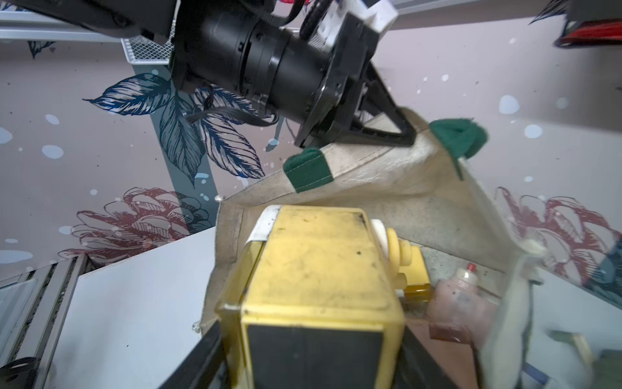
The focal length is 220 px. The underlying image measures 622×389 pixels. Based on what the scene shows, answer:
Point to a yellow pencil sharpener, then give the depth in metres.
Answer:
[320, 269], 0.083 metres

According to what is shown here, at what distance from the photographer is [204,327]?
214 mm

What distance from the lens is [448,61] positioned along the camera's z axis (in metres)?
0.476

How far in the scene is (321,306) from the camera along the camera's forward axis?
2.72 inches

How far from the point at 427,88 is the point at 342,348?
1.971 feet

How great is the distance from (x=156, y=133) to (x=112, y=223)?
0.653 ft

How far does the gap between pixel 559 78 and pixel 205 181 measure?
0.696m

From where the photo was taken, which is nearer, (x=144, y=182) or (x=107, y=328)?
(x=107, y=328)

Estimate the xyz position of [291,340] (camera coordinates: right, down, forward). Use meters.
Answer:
(-0.005, 0.042, 0.067)

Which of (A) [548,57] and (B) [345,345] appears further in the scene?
(A) [548,57]

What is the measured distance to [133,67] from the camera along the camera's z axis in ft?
1.269

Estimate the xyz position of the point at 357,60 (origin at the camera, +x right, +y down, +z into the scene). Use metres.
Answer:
(0.032, -0.082, 0.145)

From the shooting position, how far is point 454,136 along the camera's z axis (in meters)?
0.161

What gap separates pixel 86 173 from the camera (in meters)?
0.405

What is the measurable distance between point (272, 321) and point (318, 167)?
0.146 metres

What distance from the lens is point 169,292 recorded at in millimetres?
367

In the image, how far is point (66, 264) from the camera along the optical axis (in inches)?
16.70

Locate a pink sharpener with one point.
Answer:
[461,300]
